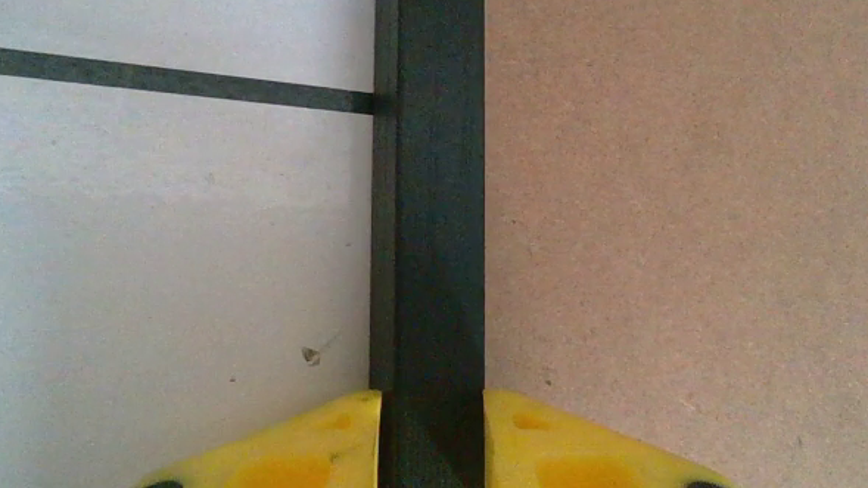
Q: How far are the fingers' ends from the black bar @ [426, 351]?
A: ~1.5 centimeters
